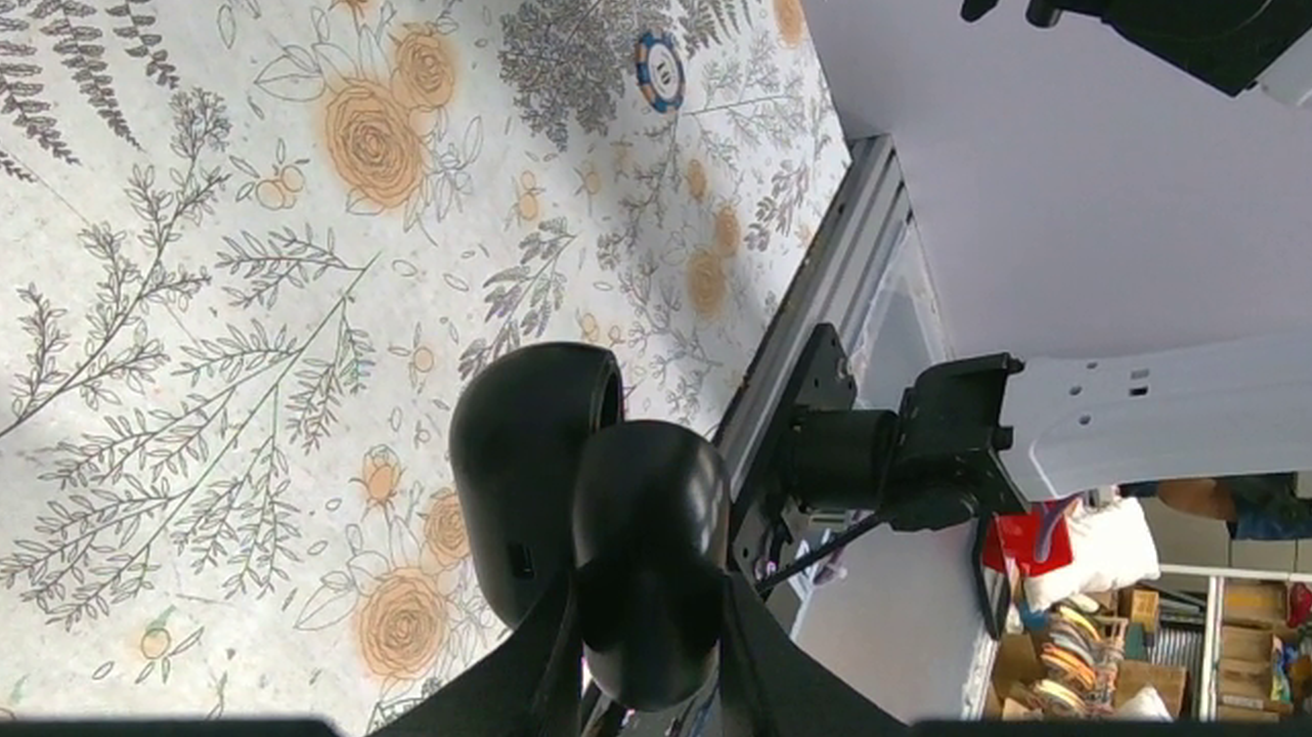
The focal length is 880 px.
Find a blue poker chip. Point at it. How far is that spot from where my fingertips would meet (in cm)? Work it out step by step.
Where the fingertips would meet: at (658, 583), depth ≈ 14.9 cm
Blue poker chip: at (658, 58), depth ≈ 45.0 cm
Ahead = object depth − fingertip depth = 45.0 − 14.9 = 30.1 cm
Right of the fingertips ≈ -0.5 cm
Down from the fingertips ≈ -23.1 cm
Total distance = √(ahead² + right² + down²) = √(30.1² + (-0.5)² + (-23.1)²) = 37.9 cm
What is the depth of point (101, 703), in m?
0.238
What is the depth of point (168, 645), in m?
0.253
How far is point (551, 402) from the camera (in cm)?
13.2
